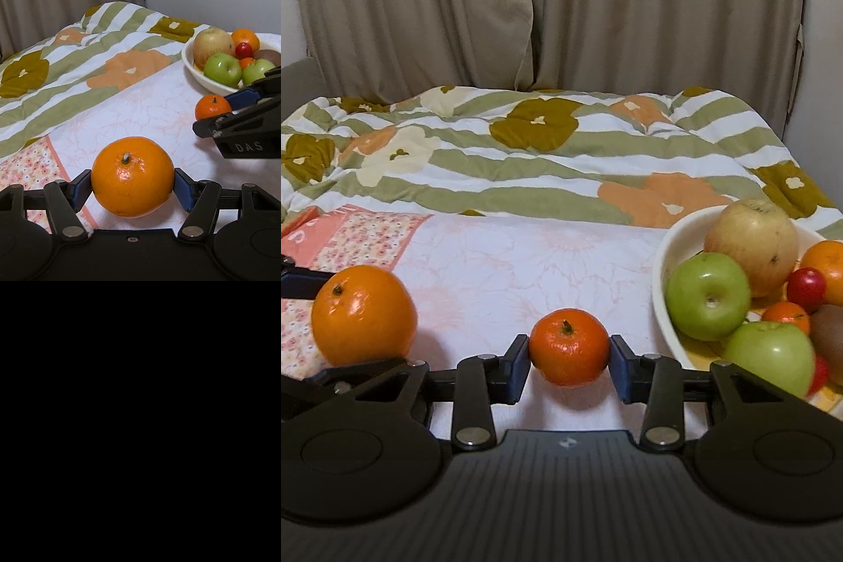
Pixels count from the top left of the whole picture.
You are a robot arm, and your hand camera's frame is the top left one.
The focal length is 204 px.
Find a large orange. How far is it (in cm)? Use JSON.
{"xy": [132, 177], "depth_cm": 12.0}
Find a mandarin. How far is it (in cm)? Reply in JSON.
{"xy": [211, 107], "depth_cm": 18.7}
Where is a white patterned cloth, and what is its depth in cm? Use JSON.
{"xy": [142, 112], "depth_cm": 26.9}
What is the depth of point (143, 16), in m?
0.922
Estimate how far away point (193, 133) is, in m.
0.234
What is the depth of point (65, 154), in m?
0.240
